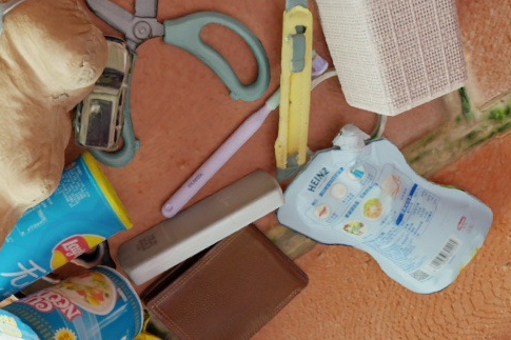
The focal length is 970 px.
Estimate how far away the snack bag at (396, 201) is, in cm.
86.2
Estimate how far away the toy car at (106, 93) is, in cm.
75.9
